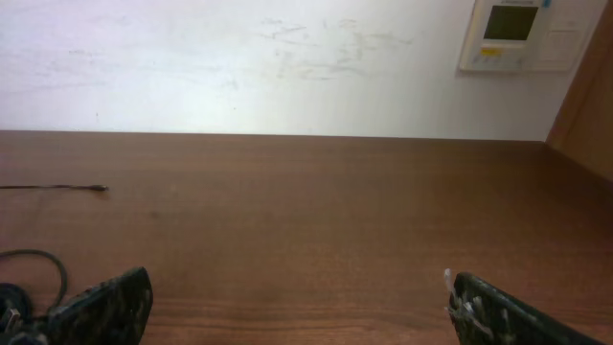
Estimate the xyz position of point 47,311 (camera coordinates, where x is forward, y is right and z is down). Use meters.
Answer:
(0.269, -0.224, 0.122)

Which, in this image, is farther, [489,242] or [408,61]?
[408,61]

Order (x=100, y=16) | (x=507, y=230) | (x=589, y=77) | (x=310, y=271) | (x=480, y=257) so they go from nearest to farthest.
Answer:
(x=310, y=271) → (x=480, y=257) → (x=507, y=230) → (x=100, y=16) → (x=589, y=77)

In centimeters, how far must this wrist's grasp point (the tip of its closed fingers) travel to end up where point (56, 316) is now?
6.0

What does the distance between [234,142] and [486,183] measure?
1.440 feet

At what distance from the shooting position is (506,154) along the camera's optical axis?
1.943ft

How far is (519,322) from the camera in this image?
0.066 m

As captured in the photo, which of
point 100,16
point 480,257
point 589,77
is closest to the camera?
point 480,257

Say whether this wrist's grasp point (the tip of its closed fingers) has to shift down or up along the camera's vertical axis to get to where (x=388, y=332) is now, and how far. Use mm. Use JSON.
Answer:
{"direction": "down", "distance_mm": 103}

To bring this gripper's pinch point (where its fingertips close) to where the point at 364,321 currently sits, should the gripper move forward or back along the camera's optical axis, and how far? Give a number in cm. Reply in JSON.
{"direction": "forward", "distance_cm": 18.0}

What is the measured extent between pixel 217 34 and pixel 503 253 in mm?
531

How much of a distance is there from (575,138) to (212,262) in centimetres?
69.9

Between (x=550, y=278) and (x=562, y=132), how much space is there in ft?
1.451

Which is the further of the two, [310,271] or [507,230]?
[507,230]

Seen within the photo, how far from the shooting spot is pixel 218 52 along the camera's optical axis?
54.5 cm

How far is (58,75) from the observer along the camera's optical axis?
55.1 centimetres

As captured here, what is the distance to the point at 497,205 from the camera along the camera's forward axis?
441 mm

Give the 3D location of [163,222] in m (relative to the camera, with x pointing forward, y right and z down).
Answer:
(0.378, -0.171, 0.062)

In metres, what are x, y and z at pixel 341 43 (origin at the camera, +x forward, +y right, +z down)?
(0.547, 0.066, -0.226)

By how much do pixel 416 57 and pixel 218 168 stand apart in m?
0.402

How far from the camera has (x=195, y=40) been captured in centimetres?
53.3

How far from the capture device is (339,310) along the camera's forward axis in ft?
0.926

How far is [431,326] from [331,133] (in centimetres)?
42.1

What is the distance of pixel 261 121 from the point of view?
0.612 meters

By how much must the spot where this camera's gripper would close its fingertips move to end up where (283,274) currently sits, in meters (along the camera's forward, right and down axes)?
(0.221, -0.021, 0.069)

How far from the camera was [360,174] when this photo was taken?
0.501 m

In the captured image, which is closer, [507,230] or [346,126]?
[507,230]
